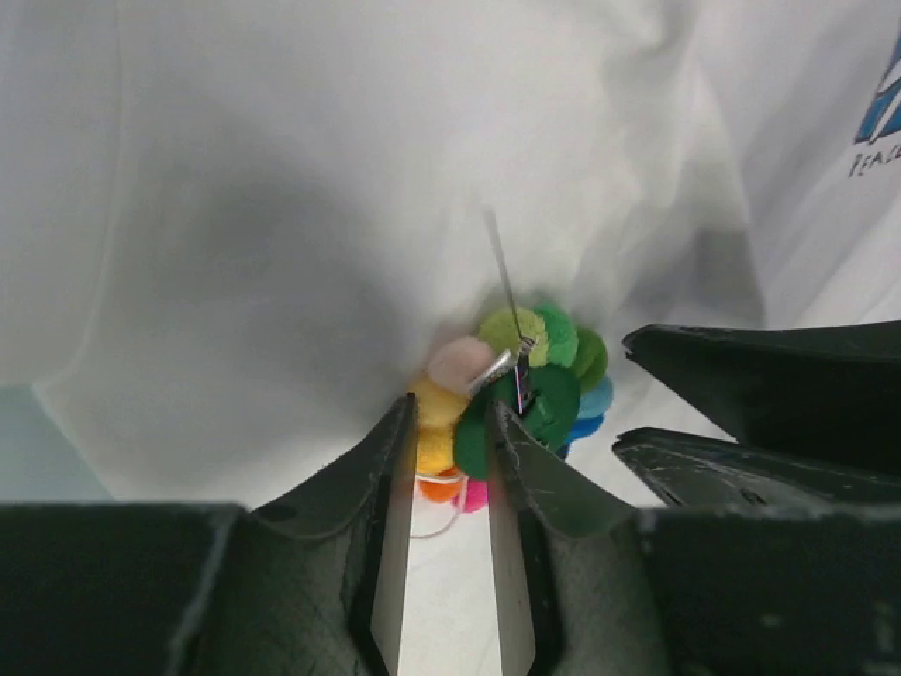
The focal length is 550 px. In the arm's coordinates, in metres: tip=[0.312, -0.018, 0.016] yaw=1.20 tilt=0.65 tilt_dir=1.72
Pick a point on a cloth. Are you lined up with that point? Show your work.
Cloth: at (245, 186)
Going straight down, the gripper lands at: (448, 407)
Error right in the image ≈ -0.040 m
Error up in the image ≈ 0.066 m
Image right, in the arm's axes = (cos(yaw), sin(yaw)) = (cos(1.20), sin(1.20)) = (0.362, 0.932)
Image up, in the arm's axes = (-sin(yaw), cos(yaw)) = (-0.932, 0.362)
Move = error right * image right + error up * image up = -0.040 * (0.362, 0.932) + 0.066 * (-0.932, 0.362) = (-0.076, -0.013) m
Goal = tip + move = (0.312, -0.018) + (-0.076, -0.013) = (0.236, -0.031) m
Distance to move = sqrt((-0.076)^2 + (-0.013)^2) = 0.077 m
Lined up (within 0.02 m)? 0.077 >= 0.02, so no
